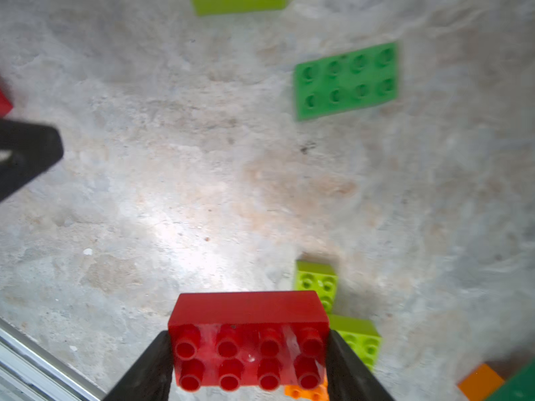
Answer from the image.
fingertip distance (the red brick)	1.5 cm
